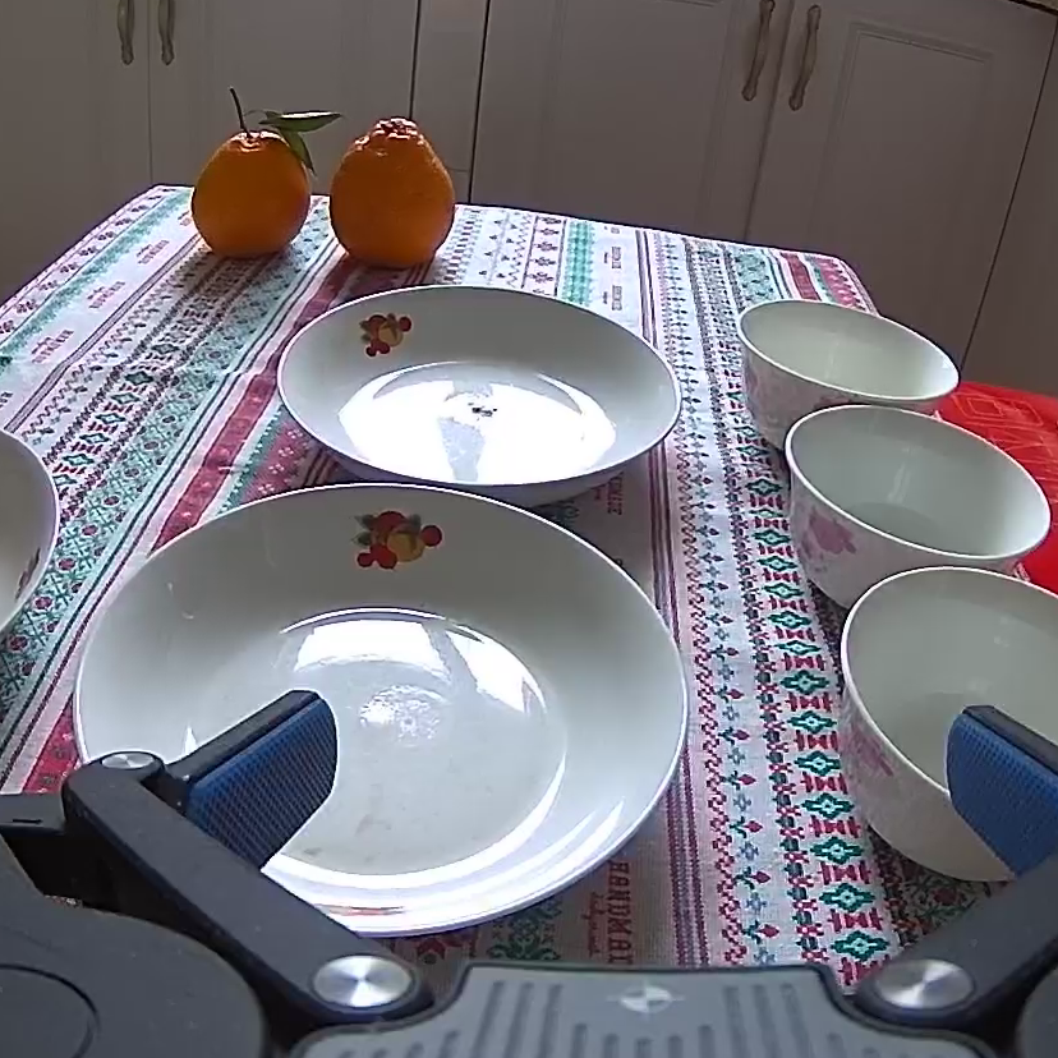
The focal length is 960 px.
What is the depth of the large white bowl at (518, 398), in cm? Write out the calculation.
Real size ≈ 18.2 cm
Edge pixels: (281, 359), (673, 422)
Size in the image = √((673 − 281)² + (422 − 359)²) = 397 px
Distance = focal length × real size / size in the image = 960 × 18.2 / 397 = 44.0 cm
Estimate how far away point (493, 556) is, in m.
0.333
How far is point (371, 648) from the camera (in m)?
0.311
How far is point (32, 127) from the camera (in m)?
1.067
